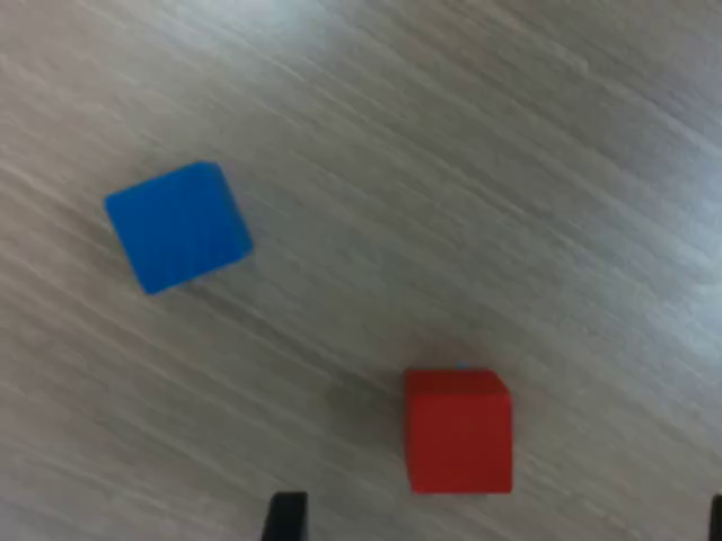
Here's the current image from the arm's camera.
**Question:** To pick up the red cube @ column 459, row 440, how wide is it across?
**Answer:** 2.6 cm

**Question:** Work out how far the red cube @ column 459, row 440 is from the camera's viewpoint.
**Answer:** 17.1 cm

